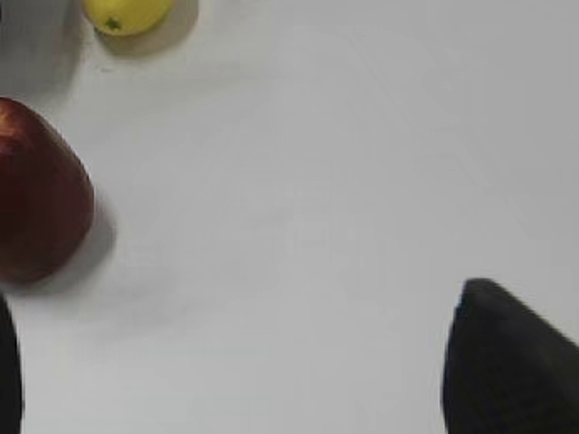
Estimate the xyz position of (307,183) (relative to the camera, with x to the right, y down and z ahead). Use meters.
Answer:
(0.009, -0.017, 0.418)

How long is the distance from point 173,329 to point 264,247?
6.0cm

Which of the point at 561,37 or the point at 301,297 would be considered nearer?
the point at 301,297

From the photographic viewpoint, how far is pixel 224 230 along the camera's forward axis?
1.316 ft

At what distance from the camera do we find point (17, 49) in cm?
47.9

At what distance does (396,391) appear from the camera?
352mm

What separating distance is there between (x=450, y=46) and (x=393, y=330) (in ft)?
0.622

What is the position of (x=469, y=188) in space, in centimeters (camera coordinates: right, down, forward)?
(8.9, -1.4, 41.5)

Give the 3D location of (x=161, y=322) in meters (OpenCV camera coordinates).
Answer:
(-0.058, 0.048, 0.372)

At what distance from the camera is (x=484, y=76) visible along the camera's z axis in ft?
1.516

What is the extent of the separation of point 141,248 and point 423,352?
0.459 ft

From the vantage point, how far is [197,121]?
44.4 cm

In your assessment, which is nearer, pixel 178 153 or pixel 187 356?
pixel 187 356

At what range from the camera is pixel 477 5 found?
0.497 meters

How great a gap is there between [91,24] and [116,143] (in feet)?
0.329

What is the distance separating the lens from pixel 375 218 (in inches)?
15.93

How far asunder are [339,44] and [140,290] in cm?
19.4

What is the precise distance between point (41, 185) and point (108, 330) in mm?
73

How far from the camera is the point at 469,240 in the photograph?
1.303ft

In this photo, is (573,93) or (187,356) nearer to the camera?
(187,356)

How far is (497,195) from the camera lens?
0.413 meters
